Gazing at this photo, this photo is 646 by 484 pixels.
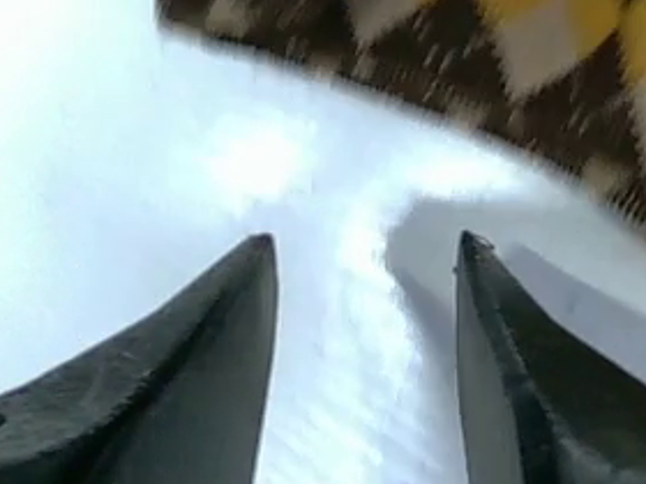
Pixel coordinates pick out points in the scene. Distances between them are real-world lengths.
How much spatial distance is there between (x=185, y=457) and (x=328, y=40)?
8.8cm

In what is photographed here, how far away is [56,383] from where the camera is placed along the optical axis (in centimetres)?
9.1

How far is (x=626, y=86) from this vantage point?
0.130m

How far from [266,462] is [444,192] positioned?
6.6 centimetres

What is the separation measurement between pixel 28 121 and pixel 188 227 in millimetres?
52

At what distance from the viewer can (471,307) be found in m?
0.116

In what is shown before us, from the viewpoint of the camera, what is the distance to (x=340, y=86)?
6.63 inches

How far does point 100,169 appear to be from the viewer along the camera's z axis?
201 mm

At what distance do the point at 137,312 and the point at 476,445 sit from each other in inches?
4.13

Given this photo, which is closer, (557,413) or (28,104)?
(557,413)

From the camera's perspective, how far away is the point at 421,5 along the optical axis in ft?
0.493

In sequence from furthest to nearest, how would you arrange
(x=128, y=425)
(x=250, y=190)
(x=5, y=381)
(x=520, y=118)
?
1. (x=5, y=381)
2. (x=250, y=190)
3. (x=520, y=118)
4. (x=128, y=425)

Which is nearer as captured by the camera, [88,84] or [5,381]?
[88,84]

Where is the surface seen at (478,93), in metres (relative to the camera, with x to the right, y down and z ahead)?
(0.026, -0.025, 0.147)

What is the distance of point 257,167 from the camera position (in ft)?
0.591

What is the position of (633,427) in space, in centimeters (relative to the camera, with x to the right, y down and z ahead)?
(2.6, 1.5, 7.4)

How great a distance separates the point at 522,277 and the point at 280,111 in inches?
2.24

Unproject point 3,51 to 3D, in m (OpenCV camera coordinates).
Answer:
(-0.074, -0.045, 0.214)

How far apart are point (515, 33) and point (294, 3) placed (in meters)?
0.038

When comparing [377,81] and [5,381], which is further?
[5,381]

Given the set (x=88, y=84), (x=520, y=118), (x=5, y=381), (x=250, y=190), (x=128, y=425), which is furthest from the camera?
(x=5, y=381)

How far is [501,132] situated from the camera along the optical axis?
14.7cm

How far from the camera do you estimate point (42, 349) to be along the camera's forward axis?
215 millimetres
